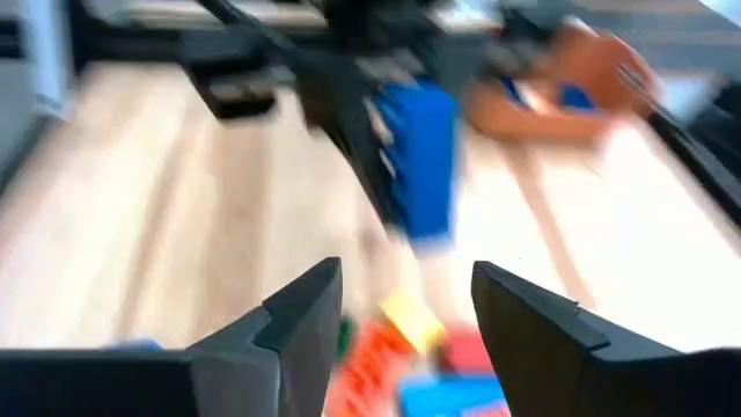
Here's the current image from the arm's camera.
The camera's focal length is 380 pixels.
Input: Are the gripper and the blue block located at 418,109 aligned to within 2.2 cm?
A. Yes
B. No
Output: B
Input: what's the forward distance to the blue block located at 418,109 from the fingertips along the gripper's axis
A. 12 cm
B. 22 cm
C. 6 cm
Output: C
